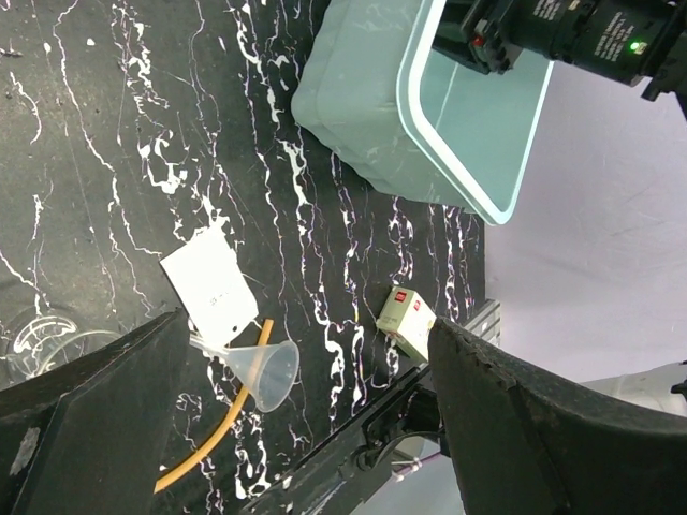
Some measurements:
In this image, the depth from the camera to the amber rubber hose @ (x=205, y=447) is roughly 38.9 centimeters.
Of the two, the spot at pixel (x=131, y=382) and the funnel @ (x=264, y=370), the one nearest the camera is the spot at pixel (x=131, y=382).
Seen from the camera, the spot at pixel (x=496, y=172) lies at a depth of 47.3 centimeters.
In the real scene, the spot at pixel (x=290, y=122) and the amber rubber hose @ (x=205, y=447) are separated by 29.6 centimeters, point to point.
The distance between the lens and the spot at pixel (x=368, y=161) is 42.8 centimeters.
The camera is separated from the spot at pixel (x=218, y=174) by 36.8 centimeters.
